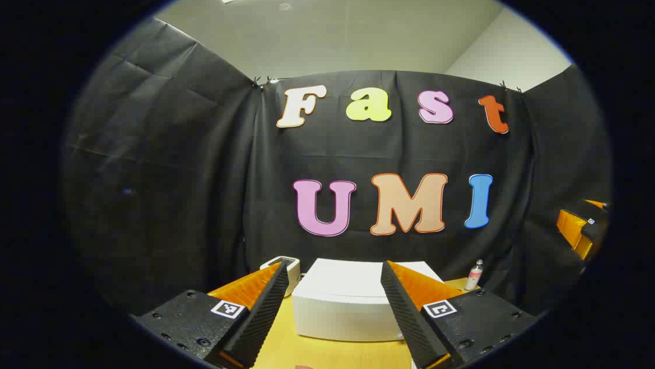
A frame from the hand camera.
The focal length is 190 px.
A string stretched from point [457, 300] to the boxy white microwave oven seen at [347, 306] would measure 348 mm.
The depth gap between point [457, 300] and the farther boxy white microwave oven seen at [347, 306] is 260 mm.
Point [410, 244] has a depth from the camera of 704 mm.
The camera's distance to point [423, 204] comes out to 706 mm.
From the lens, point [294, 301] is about 348 mm away.
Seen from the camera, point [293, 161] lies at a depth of 883 mm.
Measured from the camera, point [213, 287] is 646 mm away.
